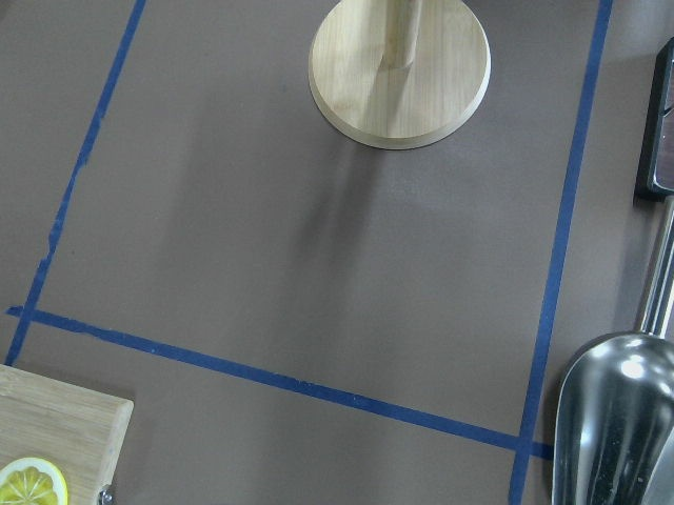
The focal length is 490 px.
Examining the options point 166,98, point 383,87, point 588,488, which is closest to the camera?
point 588,488

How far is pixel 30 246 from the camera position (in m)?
0.411

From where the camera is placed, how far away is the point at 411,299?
0.379 m

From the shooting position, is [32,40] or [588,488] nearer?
[588,488]

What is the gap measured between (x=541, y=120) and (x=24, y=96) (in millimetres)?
453

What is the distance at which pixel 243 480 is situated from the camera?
0.363 meters

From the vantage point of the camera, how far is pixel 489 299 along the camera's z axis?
37.4 centimetres

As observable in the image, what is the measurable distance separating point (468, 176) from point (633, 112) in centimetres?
14.4

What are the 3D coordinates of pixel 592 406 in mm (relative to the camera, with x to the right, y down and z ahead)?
(173, 106, 331)

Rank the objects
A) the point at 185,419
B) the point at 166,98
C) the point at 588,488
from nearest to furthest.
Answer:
1. the point at 588,488
2. the point at 185,419
3. the point at 166,98

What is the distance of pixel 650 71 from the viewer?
15.70 inches

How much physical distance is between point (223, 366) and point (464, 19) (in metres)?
0.346

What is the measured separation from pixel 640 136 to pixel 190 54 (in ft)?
1.268

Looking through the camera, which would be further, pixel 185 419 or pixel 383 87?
pixel 383 87

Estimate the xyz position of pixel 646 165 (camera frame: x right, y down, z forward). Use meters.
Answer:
(0.239, -0.066, 0.377)

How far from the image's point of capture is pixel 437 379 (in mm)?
366

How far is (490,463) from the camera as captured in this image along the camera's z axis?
13.88 inches

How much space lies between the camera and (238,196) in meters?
0.406

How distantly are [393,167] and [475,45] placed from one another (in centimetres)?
12.2

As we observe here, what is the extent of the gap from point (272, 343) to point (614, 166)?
30.5 cm

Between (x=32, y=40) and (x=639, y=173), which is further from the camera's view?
(x=32, y=40)

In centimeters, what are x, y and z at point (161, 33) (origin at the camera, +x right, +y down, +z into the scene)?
(-16.0, -19.8, 44.0)

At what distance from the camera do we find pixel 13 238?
16.28 inches
